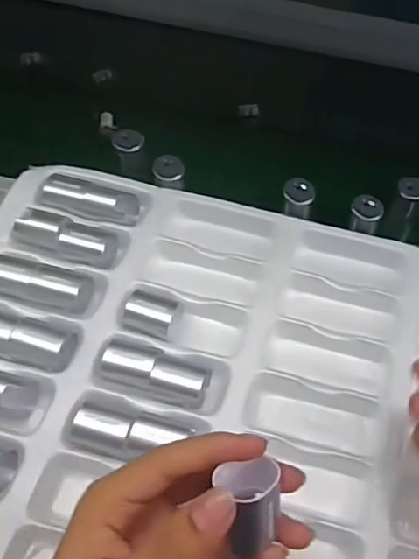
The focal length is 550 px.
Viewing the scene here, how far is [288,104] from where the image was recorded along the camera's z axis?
27.96 inches

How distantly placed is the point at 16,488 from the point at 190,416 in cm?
11.1

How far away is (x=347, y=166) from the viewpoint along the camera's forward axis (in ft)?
2.327

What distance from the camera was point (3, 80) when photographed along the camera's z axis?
25.99 inches

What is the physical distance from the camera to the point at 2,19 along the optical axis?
2.109 feet

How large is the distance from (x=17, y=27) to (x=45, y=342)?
1.383ft

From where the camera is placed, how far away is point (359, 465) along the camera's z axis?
346mm

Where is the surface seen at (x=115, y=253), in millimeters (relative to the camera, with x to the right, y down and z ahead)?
(-71, -20, 447)

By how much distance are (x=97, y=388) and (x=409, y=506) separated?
22.3 cm

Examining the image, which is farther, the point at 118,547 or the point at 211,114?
the point at 211,114

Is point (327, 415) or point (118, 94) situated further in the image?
point (118, 94)

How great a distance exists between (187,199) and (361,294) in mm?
165

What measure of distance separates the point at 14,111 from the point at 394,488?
1.898ft

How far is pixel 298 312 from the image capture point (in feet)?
1.340

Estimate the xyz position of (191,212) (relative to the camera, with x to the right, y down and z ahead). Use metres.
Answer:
(-0.012, -0.055, 0.462)

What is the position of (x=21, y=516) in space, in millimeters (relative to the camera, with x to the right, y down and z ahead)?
(-109, 142, 338)

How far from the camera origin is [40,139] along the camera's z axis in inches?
26.77

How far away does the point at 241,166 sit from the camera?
734 millimetres

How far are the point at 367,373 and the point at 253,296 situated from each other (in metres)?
0.104

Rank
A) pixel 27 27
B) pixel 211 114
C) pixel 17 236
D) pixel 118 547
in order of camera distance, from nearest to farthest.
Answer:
pixel 118 547 < pixel 17 236 < pixel 27 27 < pixel 211 114

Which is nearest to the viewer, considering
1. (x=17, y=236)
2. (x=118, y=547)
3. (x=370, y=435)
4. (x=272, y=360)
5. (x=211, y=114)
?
(x=118, y=547)

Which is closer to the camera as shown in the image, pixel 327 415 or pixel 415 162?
pixel 327 415

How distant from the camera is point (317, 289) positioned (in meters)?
0.422
